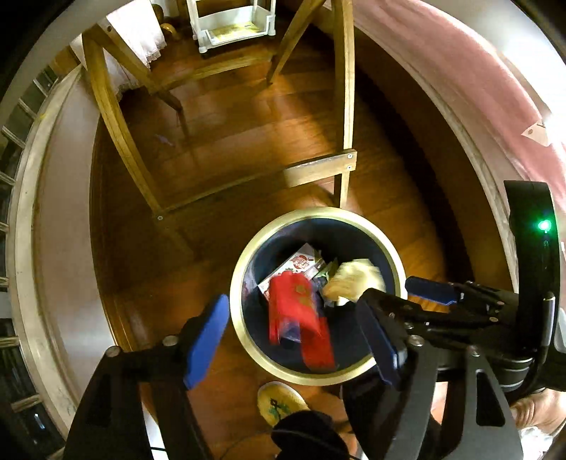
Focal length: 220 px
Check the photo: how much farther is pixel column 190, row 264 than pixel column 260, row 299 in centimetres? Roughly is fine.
I'd say 8 cm.
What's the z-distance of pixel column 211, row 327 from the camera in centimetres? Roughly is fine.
The camera is 9 cm from pixel column 211, row 327.
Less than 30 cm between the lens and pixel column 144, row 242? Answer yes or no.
No.
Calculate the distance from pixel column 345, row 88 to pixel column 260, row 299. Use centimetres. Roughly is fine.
Straight line: 42 cm.
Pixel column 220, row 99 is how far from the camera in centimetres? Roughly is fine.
Somewhere near 58 cm.
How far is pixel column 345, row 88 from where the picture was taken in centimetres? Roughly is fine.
Pixel column 345, row 88 sits about 30 cm away.
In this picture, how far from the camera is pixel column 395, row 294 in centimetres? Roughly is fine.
Approximately 29 cm.
